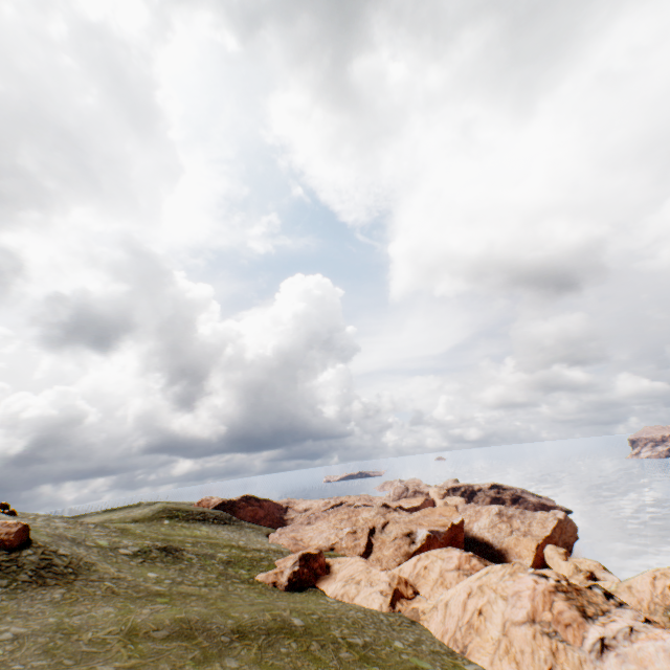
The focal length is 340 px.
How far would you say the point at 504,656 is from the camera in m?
21.8

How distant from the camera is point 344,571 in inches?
1622

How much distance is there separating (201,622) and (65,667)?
809 centimetres

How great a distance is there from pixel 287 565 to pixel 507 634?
24849 millimetres

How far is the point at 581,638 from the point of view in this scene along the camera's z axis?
20.6 meters

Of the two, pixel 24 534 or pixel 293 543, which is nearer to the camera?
pixel 24 534

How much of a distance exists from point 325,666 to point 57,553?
72.8ft

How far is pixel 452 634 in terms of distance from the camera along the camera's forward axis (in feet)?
81.8

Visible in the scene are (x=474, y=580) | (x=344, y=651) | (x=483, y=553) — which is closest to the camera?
(x=344, y=651)

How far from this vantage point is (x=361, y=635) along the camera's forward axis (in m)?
23.3

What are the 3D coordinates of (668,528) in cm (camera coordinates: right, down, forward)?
(7776, 4504, 7812)

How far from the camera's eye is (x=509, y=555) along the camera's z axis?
6431cm

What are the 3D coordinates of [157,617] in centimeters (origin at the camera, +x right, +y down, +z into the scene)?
(-1095, 1741, 2067)

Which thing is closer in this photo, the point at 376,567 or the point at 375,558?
the point at 376,567

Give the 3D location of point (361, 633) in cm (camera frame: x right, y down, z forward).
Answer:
(188, 2109, 2364)

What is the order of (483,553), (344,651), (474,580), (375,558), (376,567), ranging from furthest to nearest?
1. (483,553)
2. (375,558)
3. (376,567)
4. (474,580)
5. (344,651)

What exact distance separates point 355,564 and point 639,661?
28585 mm

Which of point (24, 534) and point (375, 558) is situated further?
point (375, 558)

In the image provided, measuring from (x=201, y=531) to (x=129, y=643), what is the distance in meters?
45.7

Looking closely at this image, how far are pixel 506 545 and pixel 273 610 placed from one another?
201ft

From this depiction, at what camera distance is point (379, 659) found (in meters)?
20.6

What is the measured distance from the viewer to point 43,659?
1487 centimetres

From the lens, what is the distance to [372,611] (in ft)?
95.0
